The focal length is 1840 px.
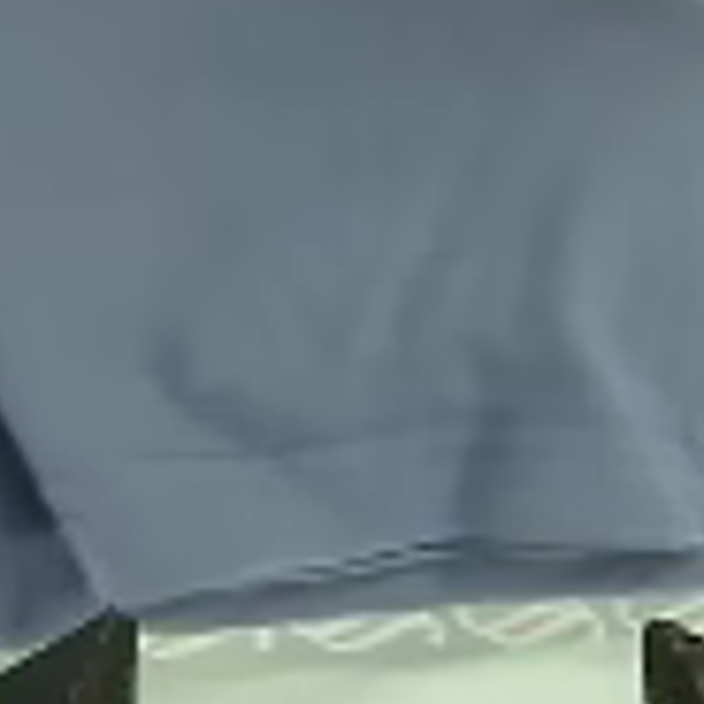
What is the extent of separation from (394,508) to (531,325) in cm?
4.5

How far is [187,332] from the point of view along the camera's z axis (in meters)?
0.321

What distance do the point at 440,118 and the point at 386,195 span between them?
1.8 centimetres

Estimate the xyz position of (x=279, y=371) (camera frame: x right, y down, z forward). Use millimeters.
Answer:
(-13, 3, 328)

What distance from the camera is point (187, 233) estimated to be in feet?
1.057

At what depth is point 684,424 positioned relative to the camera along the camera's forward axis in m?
0.362

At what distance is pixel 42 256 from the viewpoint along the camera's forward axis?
31.1cm

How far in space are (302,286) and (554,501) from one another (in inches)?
2.56

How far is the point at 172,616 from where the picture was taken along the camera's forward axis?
317 mm

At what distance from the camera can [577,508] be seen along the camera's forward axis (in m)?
0.351

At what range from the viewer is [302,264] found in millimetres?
331

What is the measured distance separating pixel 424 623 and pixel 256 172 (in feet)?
0.288

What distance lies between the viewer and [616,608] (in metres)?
0.353

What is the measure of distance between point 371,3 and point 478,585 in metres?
0.109

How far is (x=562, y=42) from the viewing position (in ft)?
1.164

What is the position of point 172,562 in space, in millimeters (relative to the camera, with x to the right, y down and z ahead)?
(-31, 36, 318)

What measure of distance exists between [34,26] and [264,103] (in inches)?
1.66

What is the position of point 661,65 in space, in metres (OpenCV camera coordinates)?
(0.061, -0.057, 0.363)
